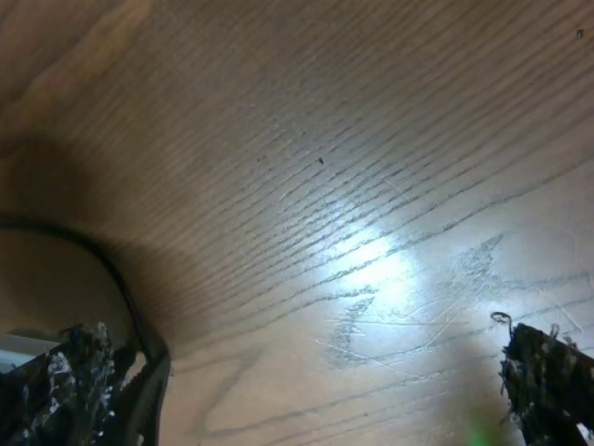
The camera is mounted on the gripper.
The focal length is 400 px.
From the lens, point 73,399 is about 3.3 inches away.
The estimated distance from point 121,338 to point 51,229 is 3.5 inches.
From the viewpoint of this photo, point 519,266 is 8.3 inches away.
From the viewpoint of this photo, point 561,305 is 8.6 inches away.
Relative to the camera, point 30,371 sits at a depth of 2.8 inches.
The camera sees point 51,229 at a depth of 9.6 inches.
From the viewpoint of this photo, point 121,338 is 10.9 inches away.
